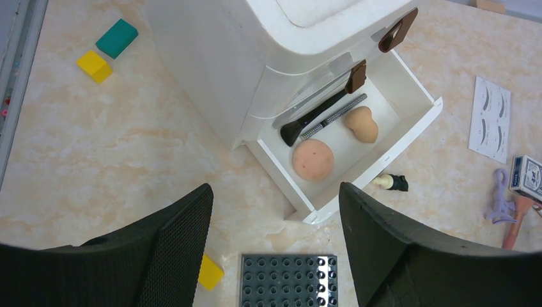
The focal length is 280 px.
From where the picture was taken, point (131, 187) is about 336 mm away.
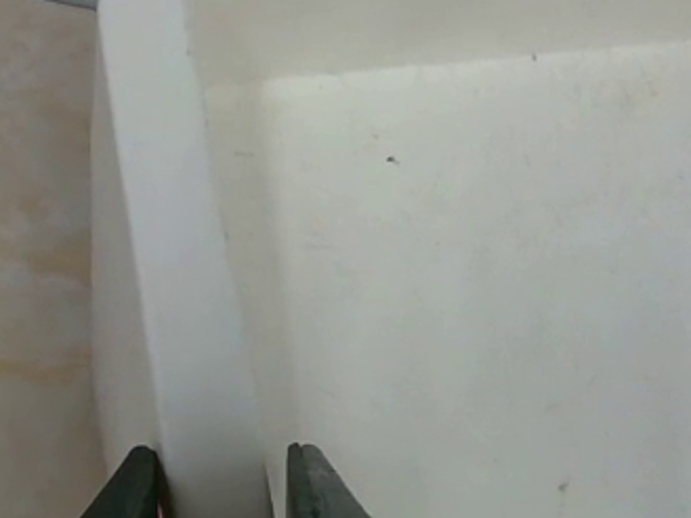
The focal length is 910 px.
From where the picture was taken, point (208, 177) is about 145 mm away.
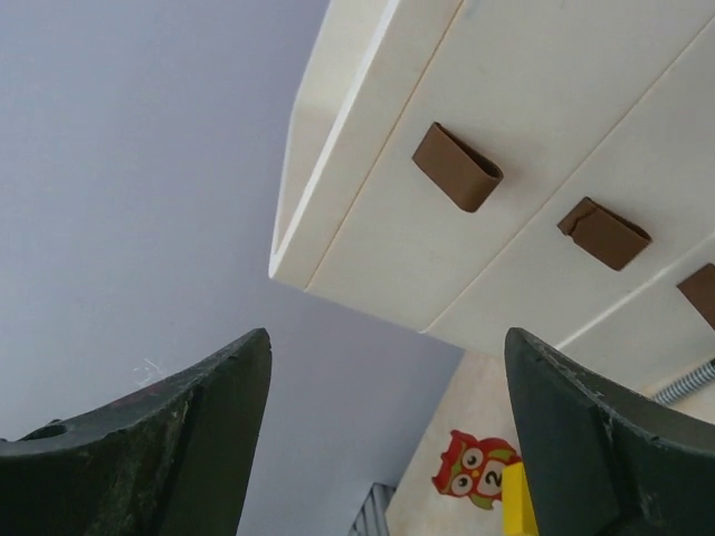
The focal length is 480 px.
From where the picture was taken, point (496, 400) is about 467 mm away.
